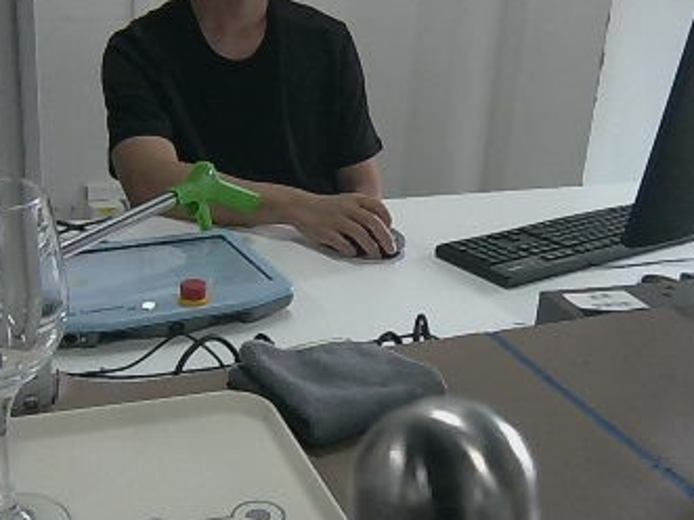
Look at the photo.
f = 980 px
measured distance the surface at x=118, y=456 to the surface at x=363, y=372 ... 193 mm.
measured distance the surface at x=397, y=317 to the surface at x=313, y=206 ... 280 mm.
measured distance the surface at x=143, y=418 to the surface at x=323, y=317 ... 458 mm.
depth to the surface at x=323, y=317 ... 1106 mm.
